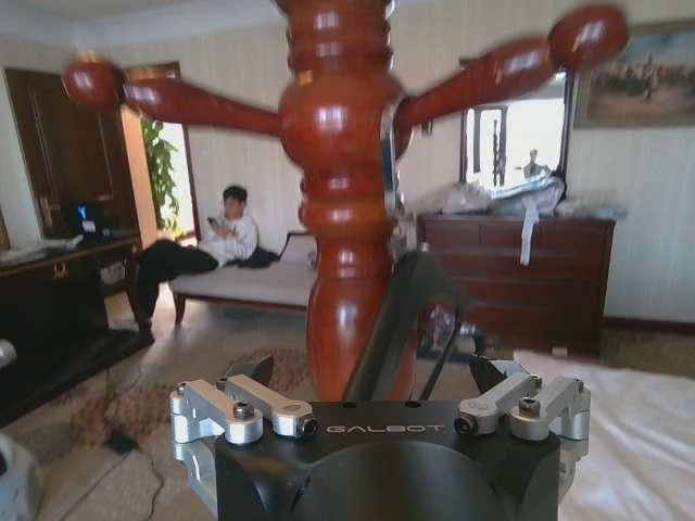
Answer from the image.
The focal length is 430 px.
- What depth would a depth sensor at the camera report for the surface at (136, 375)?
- 2.67 metres
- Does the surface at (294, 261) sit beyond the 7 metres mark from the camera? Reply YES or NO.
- NO
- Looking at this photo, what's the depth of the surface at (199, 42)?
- 3.56 metres
